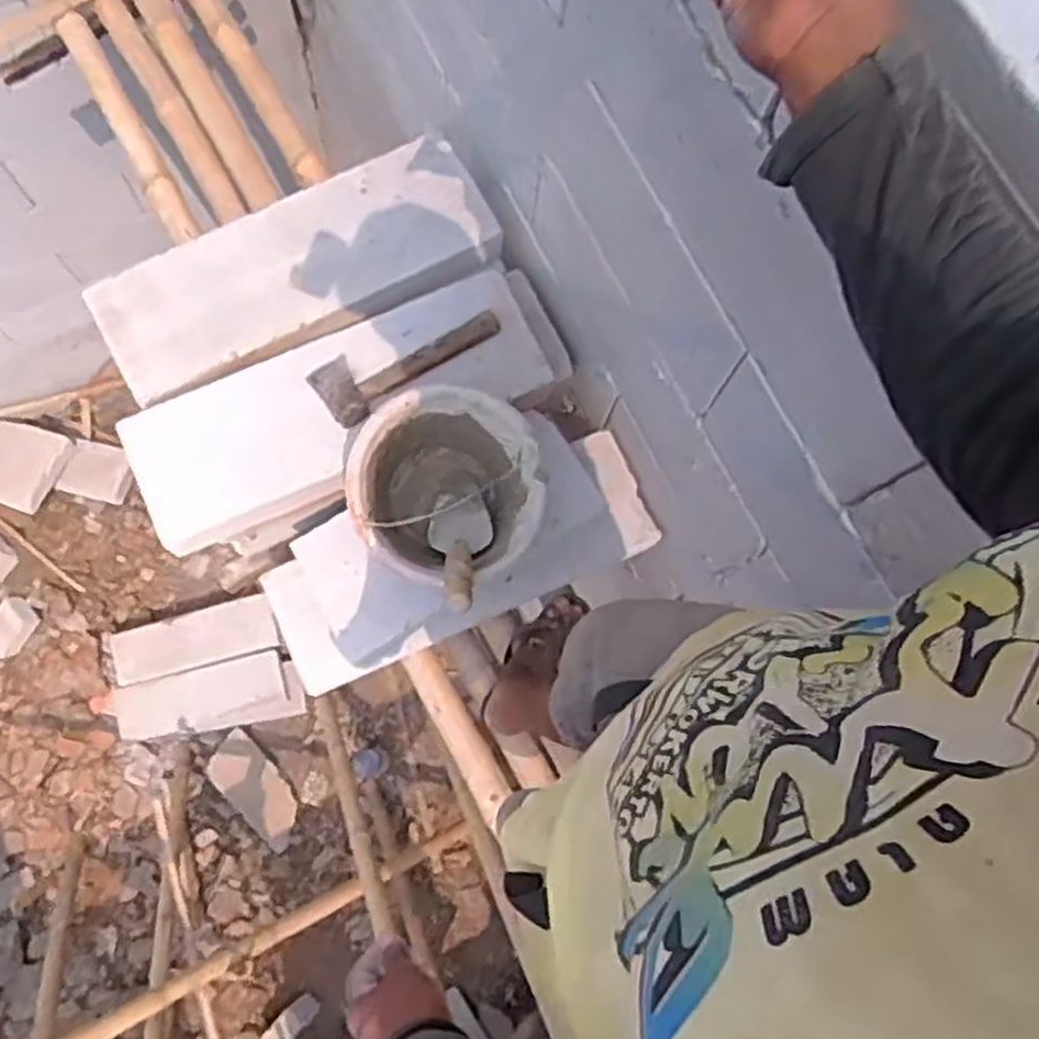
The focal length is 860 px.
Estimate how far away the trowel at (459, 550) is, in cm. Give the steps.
Edge pixels: (438, 504), (471, 604)
Actual size: about 13.8 cm
Apparent size = sqrt((471 - 438)^2 + (604 - 504)^2) = 105 px
Distance from the camera = focal length * actual size / apparent size = 860 * 13.8 / 105 = 113.0 cm
